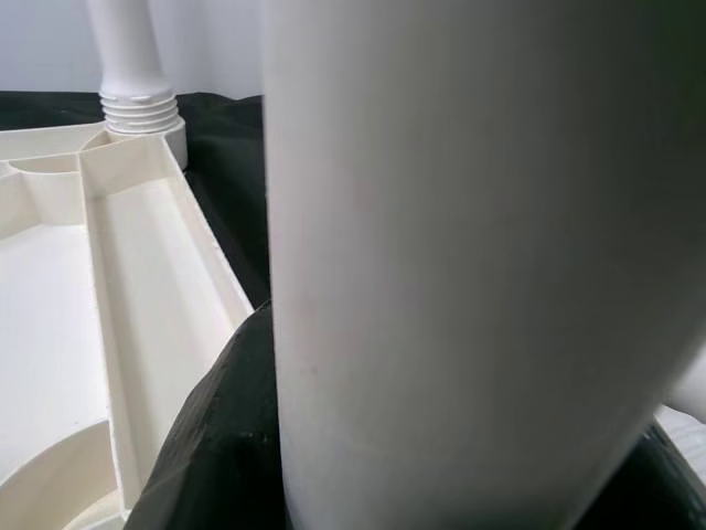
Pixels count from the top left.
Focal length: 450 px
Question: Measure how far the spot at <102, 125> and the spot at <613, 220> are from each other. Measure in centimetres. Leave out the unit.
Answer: 44.2

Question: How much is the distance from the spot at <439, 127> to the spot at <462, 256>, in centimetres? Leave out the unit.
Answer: 1.3

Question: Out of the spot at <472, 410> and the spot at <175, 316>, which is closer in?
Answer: spot at <472, 410>

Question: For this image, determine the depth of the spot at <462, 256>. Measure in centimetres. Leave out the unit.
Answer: 4.6

